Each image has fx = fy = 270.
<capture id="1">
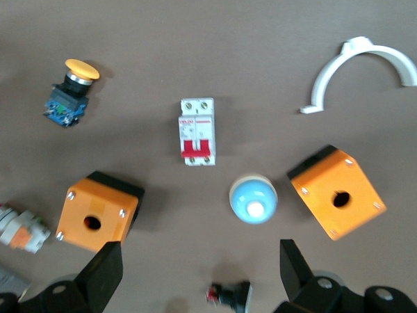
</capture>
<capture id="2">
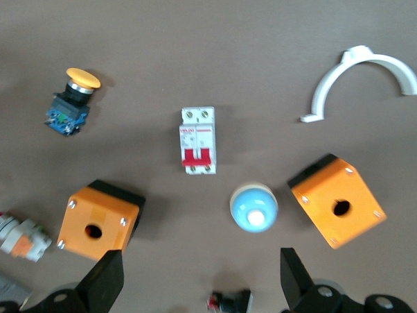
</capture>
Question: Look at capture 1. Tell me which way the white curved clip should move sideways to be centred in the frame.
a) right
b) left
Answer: b

